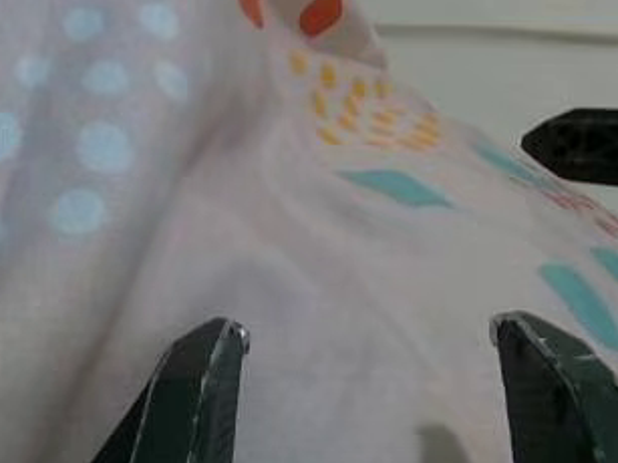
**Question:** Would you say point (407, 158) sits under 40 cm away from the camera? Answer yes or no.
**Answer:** yes

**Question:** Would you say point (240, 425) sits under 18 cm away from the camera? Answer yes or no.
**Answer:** yes

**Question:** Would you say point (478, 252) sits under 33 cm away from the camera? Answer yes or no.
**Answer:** yes

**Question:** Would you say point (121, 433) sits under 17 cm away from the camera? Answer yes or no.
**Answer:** yes

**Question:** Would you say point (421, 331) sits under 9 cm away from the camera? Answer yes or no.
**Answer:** no

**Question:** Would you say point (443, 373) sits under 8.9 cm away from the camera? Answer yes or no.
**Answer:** no

